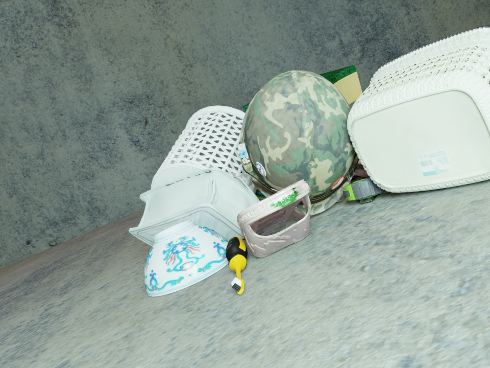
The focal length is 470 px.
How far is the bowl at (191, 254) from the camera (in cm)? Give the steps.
Edge pixels: (143, 277), (227, 241)
Real size: about 13.8 cm
Size in pixels = sqrt((227 - 143)^2 + (277 - 241)^2) = 91 px
Depth = focal length * real size / size in pixels = 470 * 13.8 / 91 = 71.3 cm
